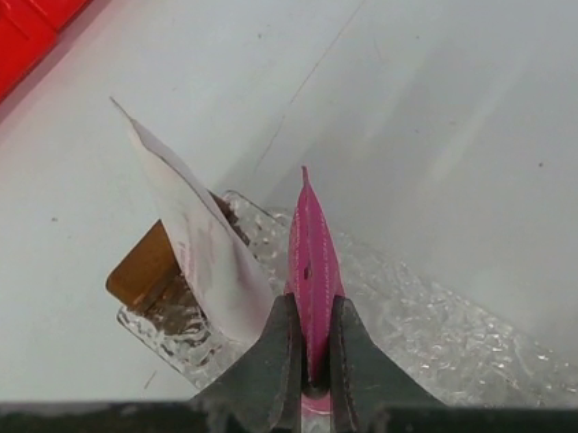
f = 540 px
- How far does the spot at pixel (62, 140) lie from the point of view of this shot?
- 35.8 centimetres
- Measure the straight-line distance from the spot at pixel (96, 34) to the spot at pixel (77, 382).
- 24.2 centimetres
- Estimate the camera's range to the spot at pixel (77, 382).
- 28.9 centimetres
- Of the spot at pixel (171, 104) and the spot at pixel (111, 311), which sits deeper in the scene?
- the spot at pixel (171, 104)
- How far off is the spot at pixel (355, 140) from whoever took this picture?
- 33.4 centimetres
- is the spot at pixel (96, 34) behind the spot at pixel (571, 100) depth-wise
- yes
- need distance the spot at pixel (571, 100) to the spot at pixel (111, 311)
- 30.5 centimetres
